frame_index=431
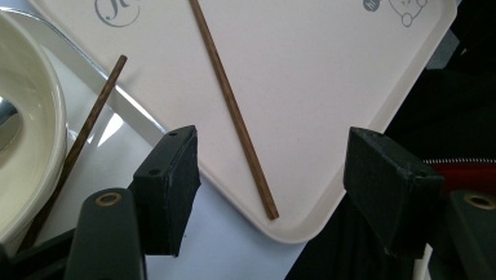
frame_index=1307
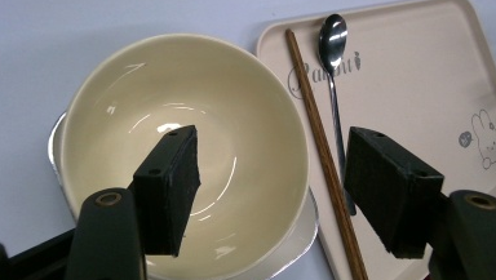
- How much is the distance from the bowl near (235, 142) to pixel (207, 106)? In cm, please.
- approx 3.2 centimeters
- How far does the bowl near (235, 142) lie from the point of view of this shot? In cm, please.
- Maybe 19.7 centimeters.
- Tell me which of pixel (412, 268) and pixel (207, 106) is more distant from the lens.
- Pixel (412, 268) is deeper.
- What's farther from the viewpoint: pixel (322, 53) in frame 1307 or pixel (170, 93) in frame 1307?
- Pixel (322, 53) in frame 1307 is further.
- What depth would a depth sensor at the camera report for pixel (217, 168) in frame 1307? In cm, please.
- About 19.3 centimeters from the camera.
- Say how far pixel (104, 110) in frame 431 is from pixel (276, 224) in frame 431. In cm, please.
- That's roughly 13.8 centimeters.
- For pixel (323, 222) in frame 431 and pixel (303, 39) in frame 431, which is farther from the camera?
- Pixel (303, 39) in frame 431 sits farther back.
